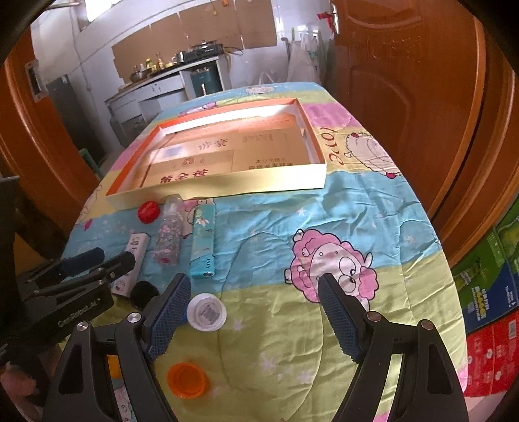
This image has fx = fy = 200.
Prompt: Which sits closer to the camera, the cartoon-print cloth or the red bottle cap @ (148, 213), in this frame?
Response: That's the cartoon-print cloth.

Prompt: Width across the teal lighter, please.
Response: Best guess: 2.1 centimeters.

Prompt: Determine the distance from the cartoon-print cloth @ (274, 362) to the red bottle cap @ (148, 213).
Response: 21.1 centimeters

